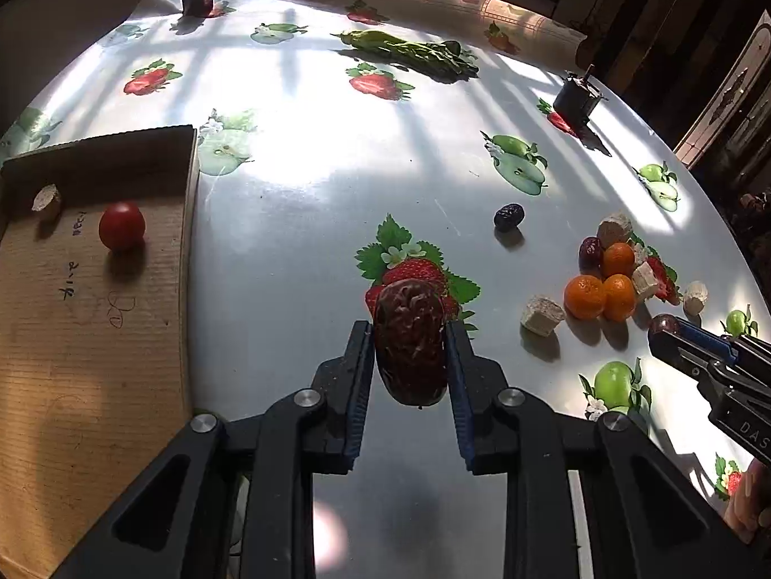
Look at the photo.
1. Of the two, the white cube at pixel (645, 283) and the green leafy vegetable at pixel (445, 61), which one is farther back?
The green leafy vegetable.
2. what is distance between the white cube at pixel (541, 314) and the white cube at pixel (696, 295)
21.3 cm.
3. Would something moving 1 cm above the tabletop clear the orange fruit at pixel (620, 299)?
No.
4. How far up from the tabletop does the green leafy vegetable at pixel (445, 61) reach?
2.5 cm.
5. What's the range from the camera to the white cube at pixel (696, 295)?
25.3 cm.
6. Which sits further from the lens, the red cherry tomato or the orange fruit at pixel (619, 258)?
The orange fruit.
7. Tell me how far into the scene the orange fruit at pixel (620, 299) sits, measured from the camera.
21.8 cm.
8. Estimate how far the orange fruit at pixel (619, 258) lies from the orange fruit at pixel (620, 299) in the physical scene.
4.1 cm.
